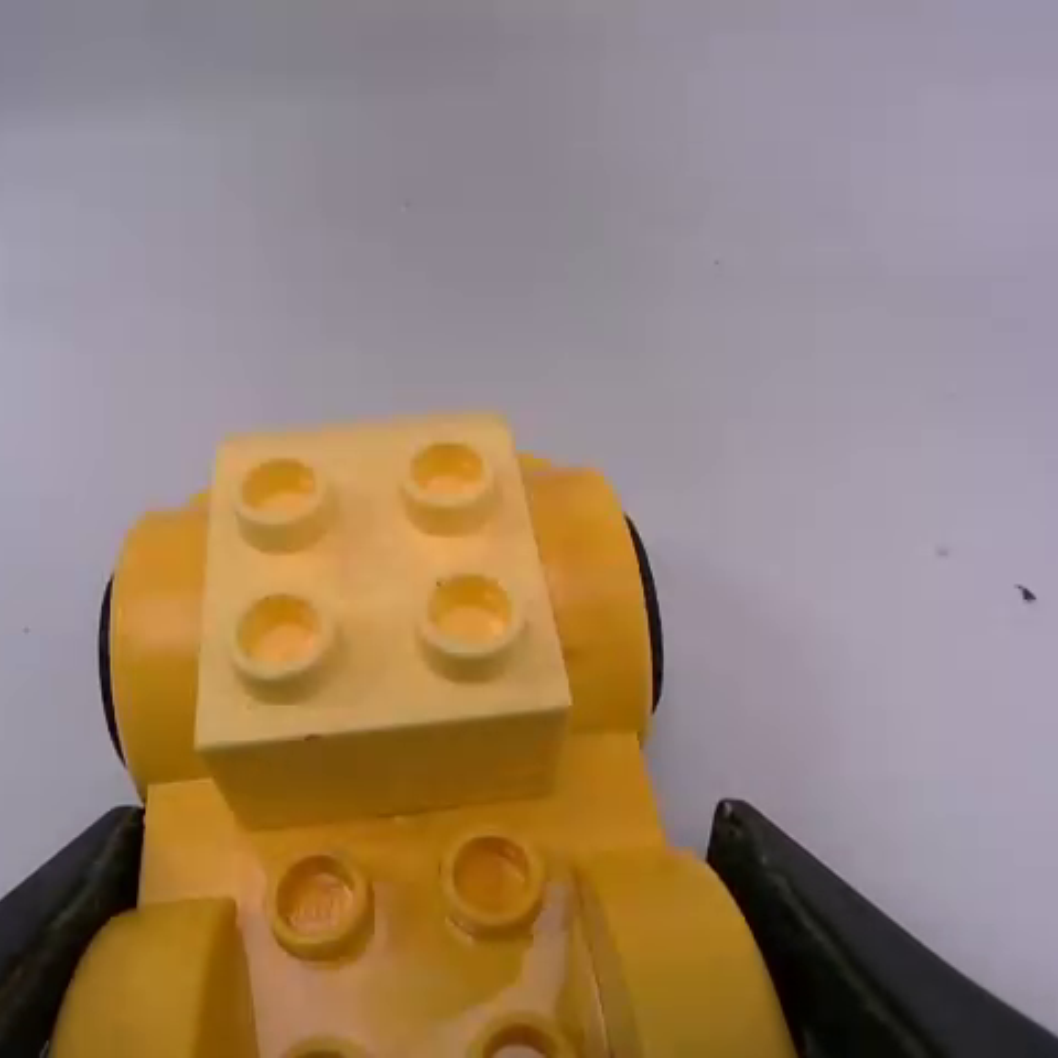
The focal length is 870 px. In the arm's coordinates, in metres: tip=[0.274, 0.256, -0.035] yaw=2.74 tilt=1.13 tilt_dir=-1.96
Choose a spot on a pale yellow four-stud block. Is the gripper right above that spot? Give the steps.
Pale yellow four-stud block: pixel (380, 578)
Spot straight below the gripper: (436, 856)
Error right in the image ~ -0.004 m
Error up in the image ~ 0.014 m
Image right, in the arm's axes = (cos(yaw), sin(yaw)) = (cos(2.74), sin(2.74)) = (-0.920, 0.391)
Image up, in the arm's axes = (-sin(yaw), cos(yaw)) = (-0.391, -0.920)
Move = error right * image right + error up * image up = -0.004 * (-0.920, 0.391) + 0.014 * (-0.391, -0.920) = (-0.002, -0.014) m
Goal = tip + move = (0.274, 0.256) + (-0.002, -0.014) = (0.272, 0.242) m
Distance to move = sqrt((-0.002)**2 + (-0.014)**2) = 0.014 m
Lined up (within 0.02 m)? 0.014 < 0.02, so yes
